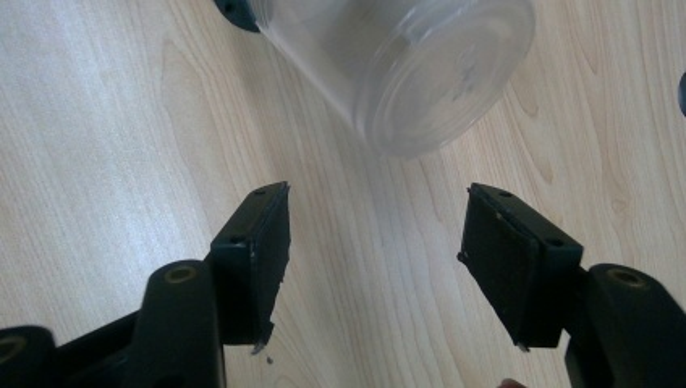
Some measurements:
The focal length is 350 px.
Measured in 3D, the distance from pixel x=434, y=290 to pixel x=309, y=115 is 14.1 centimetres.
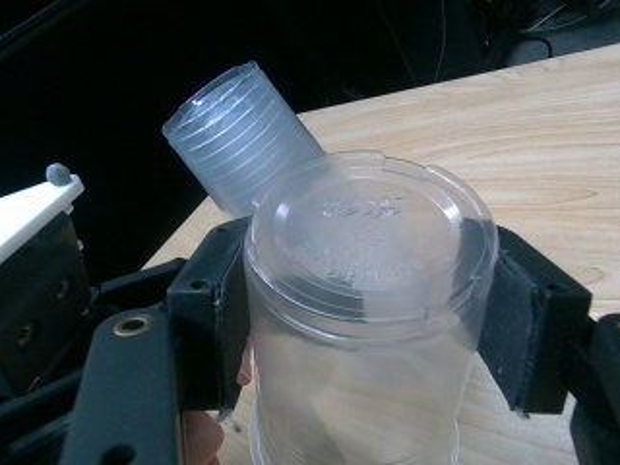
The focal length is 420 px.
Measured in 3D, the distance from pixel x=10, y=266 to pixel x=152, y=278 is 5.0 centimetres.
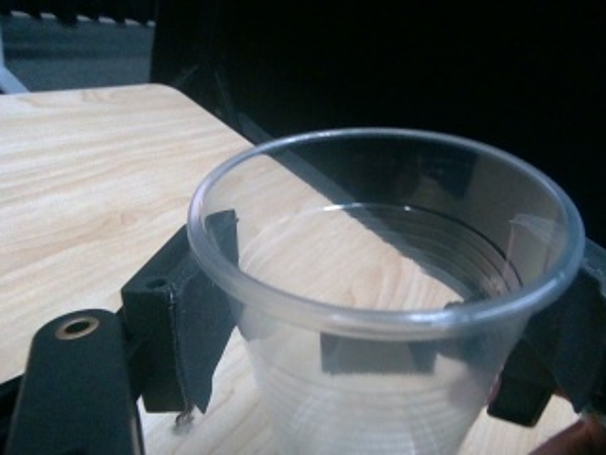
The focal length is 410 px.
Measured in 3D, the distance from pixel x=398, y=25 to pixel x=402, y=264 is 77.6 centimetres.
